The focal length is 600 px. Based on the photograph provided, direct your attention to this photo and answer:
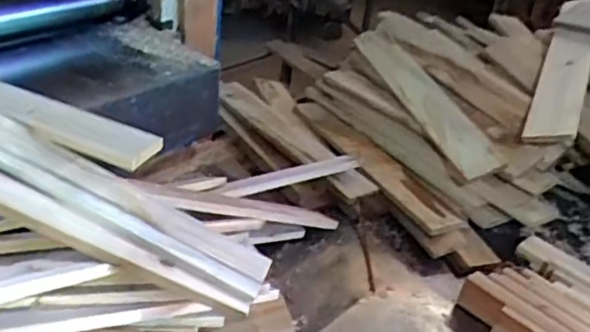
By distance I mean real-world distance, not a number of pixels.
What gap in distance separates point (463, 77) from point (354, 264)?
0.435 meters

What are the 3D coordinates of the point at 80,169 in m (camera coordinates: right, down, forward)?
(-0.253, 0.004, 0.690)

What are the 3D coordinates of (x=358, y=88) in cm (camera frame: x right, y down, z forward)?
(13.1, -16.3, 126.3)

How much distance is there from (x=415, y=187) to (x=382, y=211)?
0.250 ft

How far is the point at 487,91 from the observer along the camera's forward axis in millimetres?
1100

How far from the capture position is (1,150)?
0.661 metres

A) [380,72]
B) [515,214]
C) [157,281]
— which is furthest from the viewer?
[380,72]

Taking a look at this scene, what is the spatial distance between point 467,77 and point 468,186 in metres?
0.227

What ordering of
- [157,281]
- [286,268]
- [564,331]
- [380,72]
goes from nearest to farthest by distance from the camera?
[157,281]
[564,331]
[286,268]
[380,72]

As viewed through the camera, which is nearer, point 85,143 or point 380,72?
point 85,143

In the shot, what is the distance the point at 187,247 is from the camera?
0.683m

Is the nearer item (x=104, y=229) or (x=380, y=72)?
(x=104, y=229)

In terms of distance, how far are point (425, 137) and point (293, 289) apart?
0.417m

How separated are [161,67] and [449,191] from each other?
541 mm

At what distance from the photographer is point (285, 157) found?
1.161 metres

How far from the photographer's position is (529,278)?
0.909 m

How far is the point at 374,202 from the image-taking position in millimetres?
1066

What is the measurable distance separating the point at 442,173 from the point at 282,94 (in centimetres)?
45.1

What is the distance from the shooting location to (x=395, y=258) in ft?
3.253

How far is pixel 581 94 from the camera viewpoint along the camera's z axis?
1.013 metres

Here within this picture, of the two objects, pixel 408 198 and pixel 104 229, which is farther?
pixel 408 198

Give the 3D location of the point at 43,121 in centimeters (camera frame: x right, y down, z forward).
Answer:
(-30.2, -5.4, 70.2)

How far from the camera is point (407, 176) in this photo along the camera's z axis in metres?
1.101
